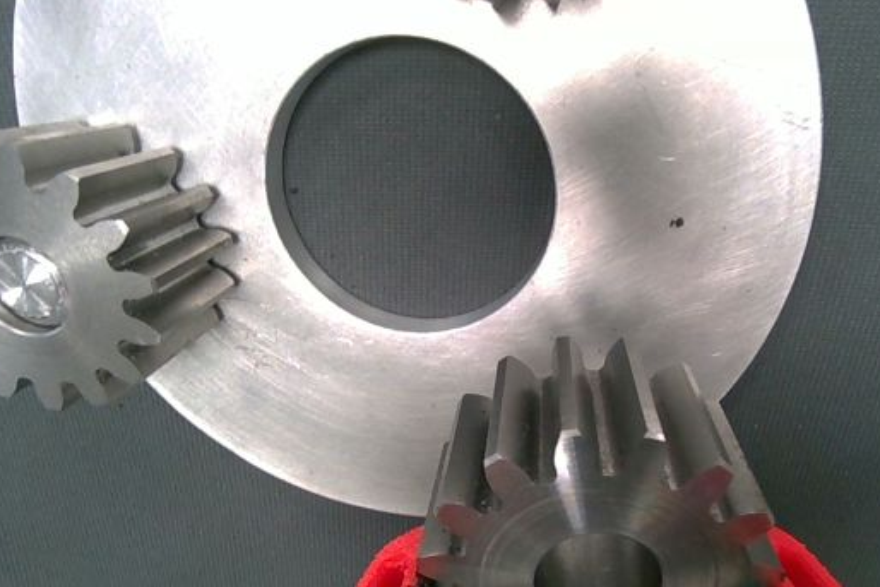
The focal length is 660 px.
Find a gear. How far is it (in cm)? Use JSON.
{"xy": [96, 279], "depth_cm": 9.3}
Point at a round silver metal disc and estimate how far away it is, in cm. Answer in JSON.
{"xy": [666, 83], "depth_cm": 10.1}
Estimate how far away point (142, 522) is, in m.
0.159
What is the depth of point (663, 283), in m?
0.116
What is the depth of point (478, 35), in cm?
10.0
